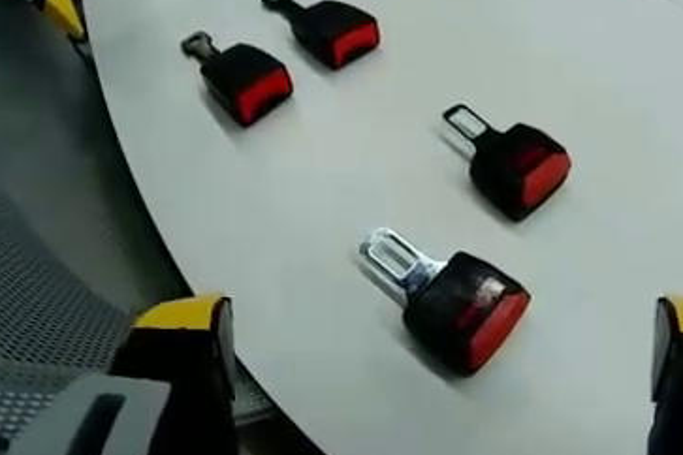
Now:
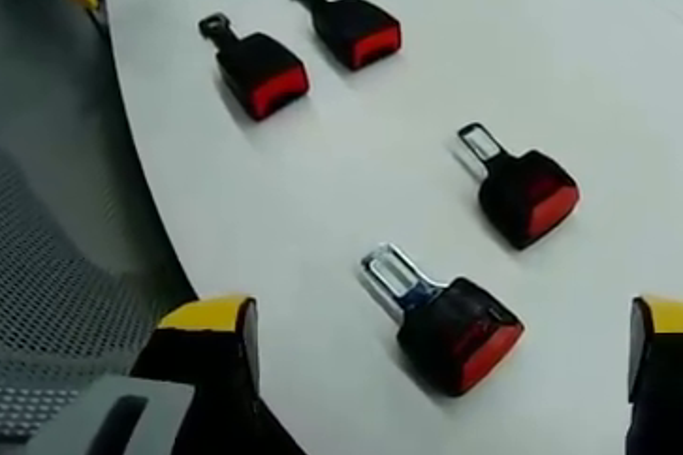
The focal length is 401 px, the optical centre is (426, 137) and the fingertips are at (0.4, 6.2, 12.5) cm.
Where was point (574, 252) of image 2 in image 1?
[571, 219]
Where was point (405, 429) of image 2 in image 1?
[418, 414]
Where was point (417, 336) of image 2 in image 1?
[422, 317]
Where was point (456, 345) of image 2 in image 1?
[461, 321]
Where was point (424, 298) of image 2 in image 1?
[425, 277]
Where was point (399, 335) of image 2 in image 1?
[404, 317]
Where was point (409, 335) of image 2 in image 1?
[414, 316]
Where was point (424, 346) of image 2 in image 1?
[430, 326]
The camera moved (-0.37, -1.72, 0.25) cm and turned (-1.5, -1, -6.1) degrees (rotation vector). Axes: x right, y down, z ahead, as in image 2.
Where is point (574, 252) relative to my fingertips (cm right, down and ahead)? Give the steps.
Same point in image 1: (571, 219)
Lens distortion: too large to triangulate
Estimated depth: about 22.9 cm
Right of the camera: about 9.2 cm
Down from the camera: about 7.2 cm
Offset = (right, down, depth) - fingertips = (9.2, 7.2, 22.9) - (0.4, 6.2, 12.5) = (8.8, 1.0, 10.4) cm
Between the fingers? no
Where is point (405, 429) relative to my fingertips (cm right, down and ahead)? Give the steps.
Same point in image 1: (418, 414)
Lens distortion: too large to triangulate
Estimated depth: about 15.8 cm
Right of the camera: about -1.1 cm
Down from the camera: about 14.4 cm
Offset = (right, down, depth) - fingertips = (-1.1, 14.4, 15.8) - (0.4, 6.2, 12.5) = (-1.5, 8.2, 3.3) cm
Between the fingers? no
